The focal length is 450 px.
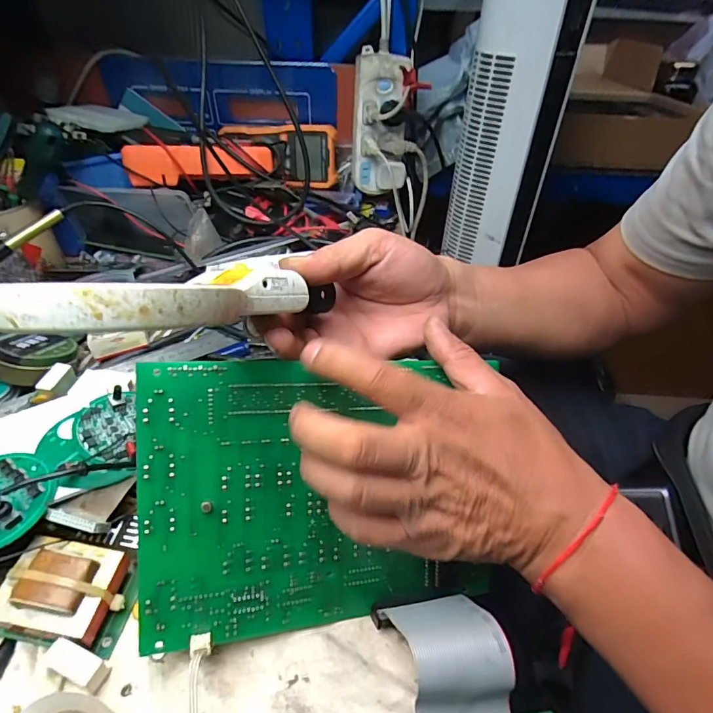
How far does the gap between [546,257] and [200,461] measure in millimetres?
346

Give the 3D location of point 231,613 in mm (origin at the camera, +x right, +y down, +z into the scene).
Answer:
(-71, 146, 254)

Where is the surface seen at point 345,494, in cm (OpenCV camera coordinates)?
(-0.5, 6.3, 20.5)

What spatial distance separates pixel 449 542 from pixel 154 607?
16.3 cm

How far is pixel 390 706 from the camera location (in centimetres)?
24.6

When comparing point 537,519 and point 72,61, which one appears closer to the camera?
point 537,519

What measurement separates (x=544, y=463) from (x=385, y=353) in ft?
0.397

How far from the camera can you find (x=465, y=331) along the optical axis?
1.078 feet

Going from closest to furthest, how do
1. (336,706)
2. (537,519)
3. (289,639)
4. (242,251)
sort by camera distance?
(537,519) < (336,706) < (289,639) < (242,251)

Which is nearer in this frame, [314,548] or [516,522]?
[516,522]

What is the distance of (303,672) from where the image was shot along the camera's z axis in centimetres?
25.8

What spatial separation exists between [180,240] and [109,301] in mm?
444

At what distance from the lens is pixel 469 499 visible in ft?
0.704

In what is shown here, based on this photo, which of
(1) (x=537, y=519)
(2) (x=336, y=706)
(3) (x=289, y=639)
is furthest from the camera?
(3) (x=289, y=639)

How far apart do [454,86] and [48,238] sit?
65.5 centimetres

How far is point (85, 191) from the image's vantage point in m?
0.529

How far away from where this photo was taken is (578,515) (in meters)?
0.211

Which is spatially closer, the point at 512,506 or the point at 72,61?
the point at 512,506

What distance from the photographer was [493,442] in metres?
0.217

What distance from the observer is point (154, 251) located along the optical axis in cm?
56.5

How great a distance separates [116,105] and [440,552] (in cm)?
73.6

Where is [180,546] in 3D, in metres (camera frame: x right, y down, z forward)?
(-0.096, 0.103, 0.243)

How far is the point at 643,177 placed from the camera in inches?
30.94
